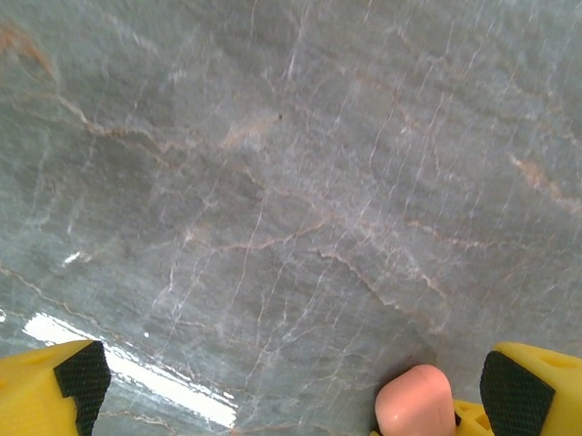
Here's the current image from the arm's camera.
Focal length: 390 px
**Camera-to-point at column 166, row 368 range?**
16.3 cm

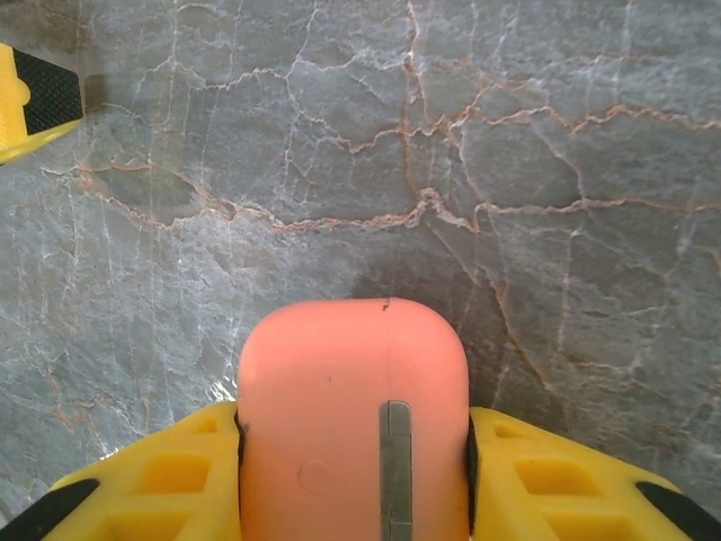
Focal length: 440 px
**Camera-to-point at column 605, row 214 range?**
7.7 cm

